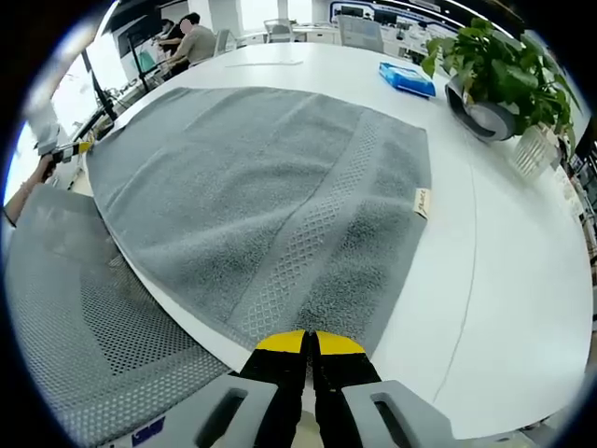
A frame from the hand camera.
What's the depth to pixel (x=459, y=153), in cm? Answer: 21 centimetres from the camera.
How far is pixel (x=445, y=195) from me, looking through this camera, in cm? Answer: The depth is 17 centimetres.
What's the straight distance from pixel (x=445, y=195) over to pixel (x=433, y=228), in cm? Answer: 5 centimetres
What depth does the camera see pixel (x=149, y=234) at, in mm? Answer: Its depth is about 150 millimetres.
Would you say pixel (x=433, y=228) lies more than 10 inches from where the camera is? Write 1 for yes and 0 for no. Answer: 0
